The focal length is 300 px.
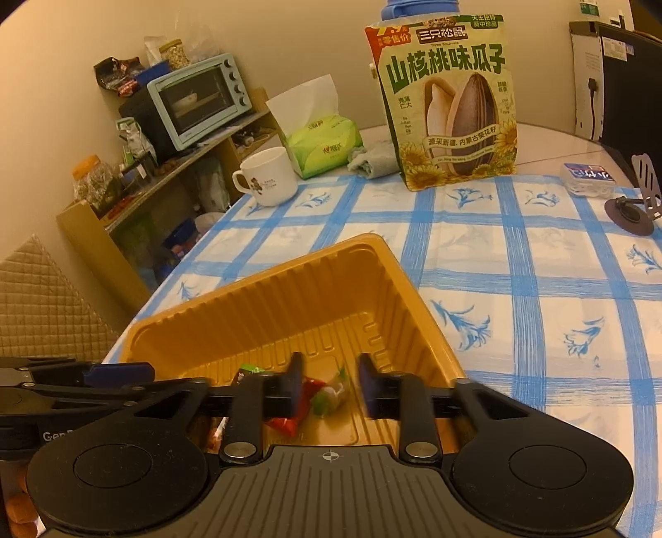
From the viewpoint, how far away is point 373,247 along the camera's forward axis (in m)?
0.255

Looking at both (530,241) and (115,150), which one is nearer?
(530,241)

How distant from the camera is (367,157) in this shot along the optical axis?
469 mm

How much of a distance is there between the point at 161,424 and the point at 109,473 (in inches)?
0.81

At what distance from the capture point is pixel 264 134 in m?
1.187

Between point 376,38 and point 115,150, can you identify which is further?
point 115,150

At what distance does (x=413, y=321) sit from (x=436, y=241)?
0.571ft

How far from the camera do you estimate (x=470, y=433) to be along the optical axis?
6.4 centimetres

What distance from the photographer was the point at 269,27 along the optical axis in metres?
0.883

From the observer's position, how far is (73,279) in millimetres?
843

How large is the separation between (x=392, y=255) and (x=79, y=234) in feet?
3.236

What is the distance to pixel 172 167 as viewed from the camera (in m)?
0.862

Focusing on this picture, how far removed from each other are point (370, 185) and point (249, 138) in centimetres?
91.4

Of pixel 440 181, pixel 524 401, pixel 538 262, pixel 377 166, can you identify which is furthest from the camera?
pixel 377 166

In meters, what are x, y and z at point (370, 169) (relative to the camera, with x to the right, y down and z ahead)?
(0.065, -0.187, 0.470)

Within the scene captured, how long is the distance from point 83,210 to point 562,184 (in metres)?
1.037

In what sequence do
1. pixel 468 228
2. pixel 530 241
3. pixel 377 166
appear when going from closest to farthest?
pixel 530 241, pixel 468 228, pixel 377 166

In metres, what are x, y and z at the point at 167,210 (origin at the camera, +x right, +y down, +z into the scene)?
(-0.720, -0.334, 1.203)

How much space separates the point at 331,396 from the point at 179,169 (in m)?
0.901

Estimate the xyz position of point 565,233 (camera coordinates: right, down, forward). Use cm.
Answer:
(27.8, -6.3, 28.5)

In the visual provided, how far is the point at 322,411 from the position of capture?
0.726 ft

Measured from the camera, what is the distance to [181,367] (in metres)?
0.297
